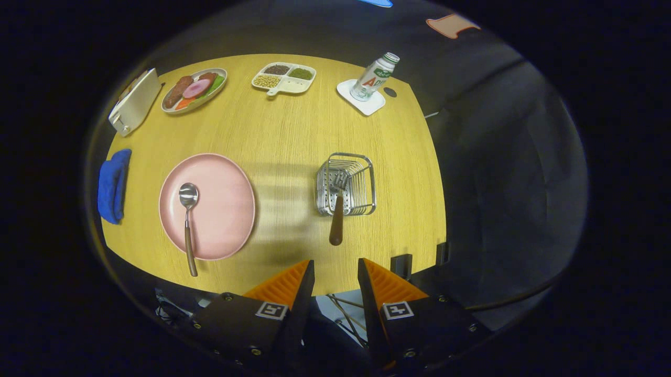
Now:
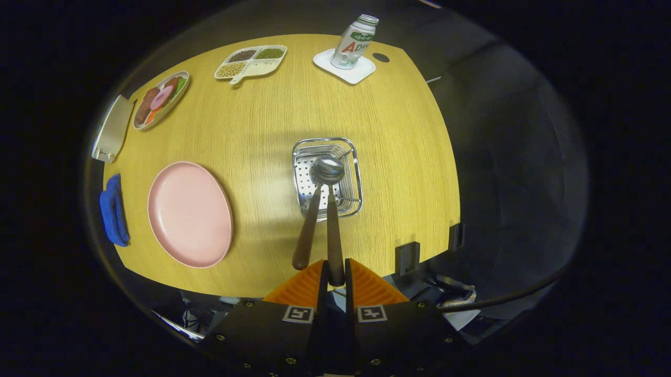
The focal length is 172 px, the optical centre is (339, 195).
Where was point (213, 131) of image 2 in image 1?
[244, 133]
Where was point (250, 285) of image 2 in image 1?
[250, 282]
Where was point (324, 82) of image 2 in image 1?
[344, 111]
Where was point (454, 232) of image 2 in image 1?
[441, 249]
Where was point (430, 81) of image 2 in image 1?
[427, 117]
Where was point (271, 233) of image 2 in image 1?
[286, 234]
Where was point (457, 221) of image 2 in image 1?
[443, 240]
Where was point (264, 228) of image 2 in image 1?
[280, 229]
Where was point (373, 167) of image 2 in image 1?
[377, 186]
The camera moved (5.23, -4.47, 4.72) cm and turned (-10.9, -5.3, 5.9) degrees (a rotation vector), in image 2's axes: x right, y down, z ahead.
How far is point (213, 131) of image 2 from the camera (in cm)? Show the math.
In image 1: (244, 133)
Lens distortion: too large to triangulate
Depth ~ 24.3 cm
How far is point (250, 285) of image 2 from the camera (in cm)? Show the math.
In image 1: (250, 282)
Lens distortion: too large to triangulate
Depth ~ 25.2 cm
